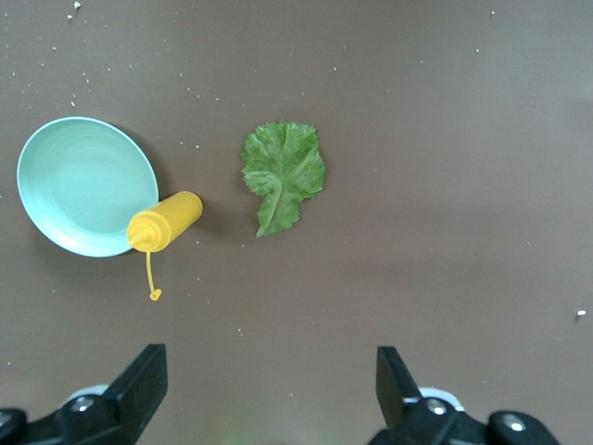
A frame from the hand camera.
Coming at the yellow squeeze bottle at 155,226 from the side nearest the gripper: is that from the left or right in the image? -> Right
Which appears later when sweeping across the photo from left to right, the yellow squeeze bottle at 155,226 or the lettuce leaf? -> The lettuce leaf
